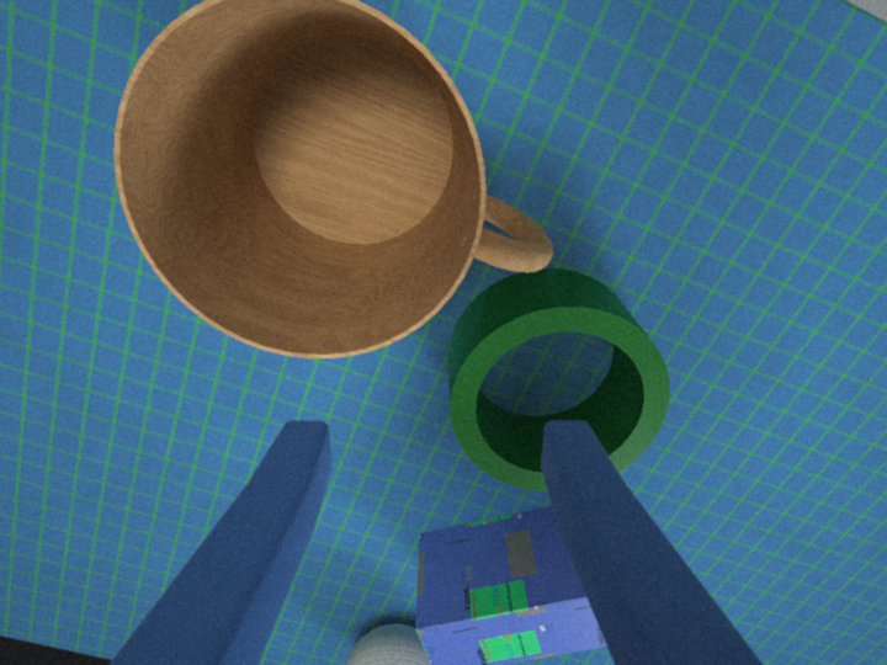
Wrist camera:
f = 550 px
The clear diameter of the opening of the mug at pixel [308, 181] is 9.7 centimetres.
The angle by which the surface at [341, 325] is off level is 89°.
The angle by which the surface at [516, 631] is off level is 0°.
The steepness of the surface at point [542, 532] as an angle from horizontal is 90°.
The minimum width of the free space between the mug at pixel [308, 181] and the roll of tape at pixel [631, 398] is 2.7 centimetres.
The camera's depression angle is 64°.
